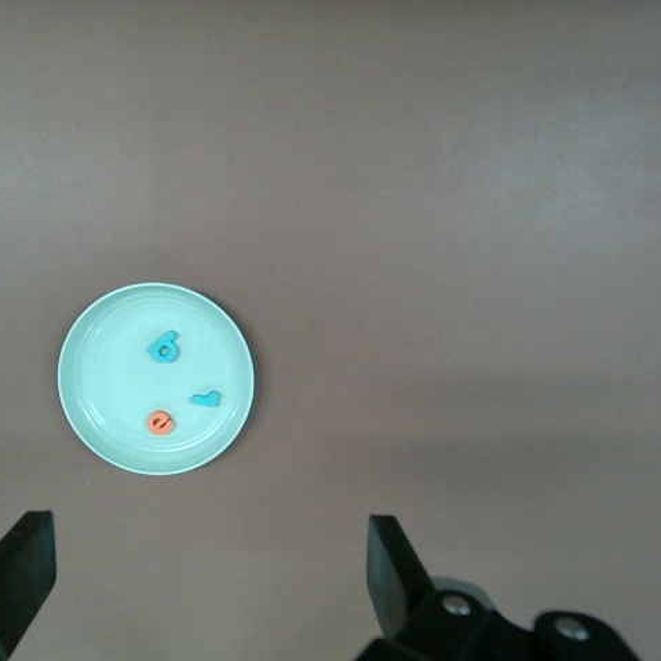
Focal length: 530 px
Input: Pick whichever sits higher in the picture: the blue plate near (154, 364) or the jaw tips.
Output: the blue plate near (154, 364)
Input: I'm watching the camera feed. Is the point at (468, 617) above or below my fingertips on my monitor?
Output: below
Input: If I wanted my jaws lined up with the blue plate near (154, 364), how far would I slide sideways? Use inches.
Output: left 3.4in
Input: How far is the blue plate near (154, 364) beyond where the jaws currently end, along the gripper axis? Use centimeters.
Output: 39.2cm
